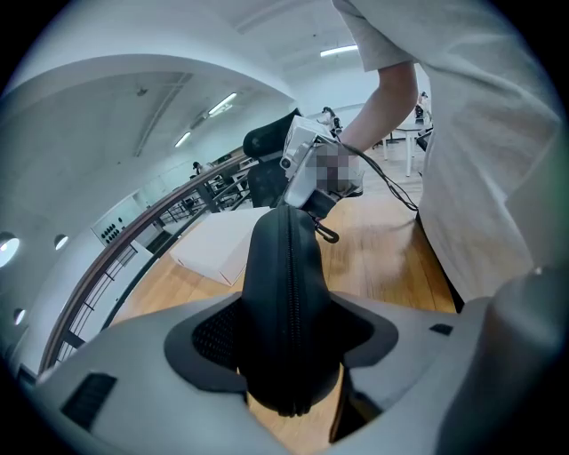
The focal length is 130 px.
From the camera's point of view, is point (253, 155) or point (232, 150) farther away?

Point (232, 150).

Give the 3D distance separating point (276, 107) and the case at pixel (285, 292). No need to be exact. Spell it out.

Five hundred six centimetres.

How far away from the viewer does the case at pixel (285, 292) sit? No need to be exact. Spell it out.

Eight centimetres.

